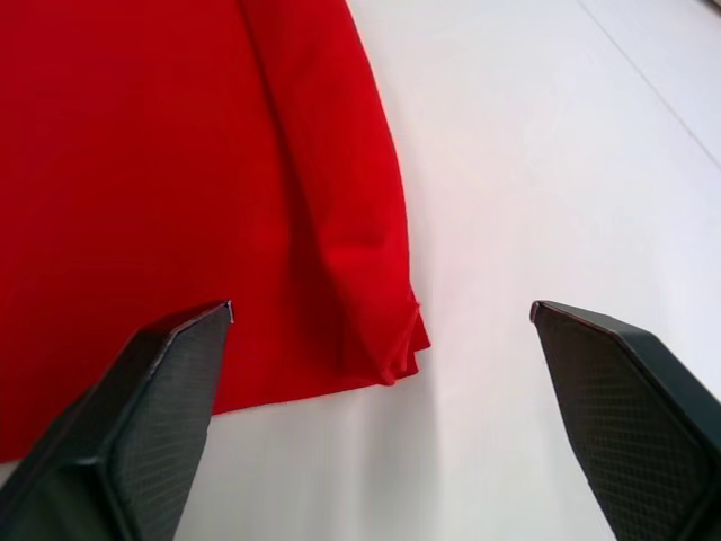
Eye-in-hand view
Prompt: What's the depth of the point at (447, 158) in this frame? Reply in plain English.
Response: The point at (447, 158) sits 0.168 meters from the camera.

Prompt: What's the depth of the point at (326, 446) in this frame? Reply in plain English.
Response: The point at (326, 446) sits 0.112 meters from the camera.

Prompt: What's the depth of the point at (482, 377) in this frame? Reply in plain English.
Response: The point at (482, 377) sits 0.130 meters from the camera.

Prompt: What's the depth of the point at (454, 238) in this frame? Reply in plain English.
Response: The point at (454, 238) sits 0.152 meters from the camera.

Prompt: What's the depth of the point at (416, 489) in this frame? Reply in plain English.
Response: The point at (416, 489) sits 0.114 meters from the camera.

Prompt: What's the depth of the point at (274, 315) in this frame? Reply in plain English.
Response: The point at (274, 315) sits 0.124 meters from the camera.

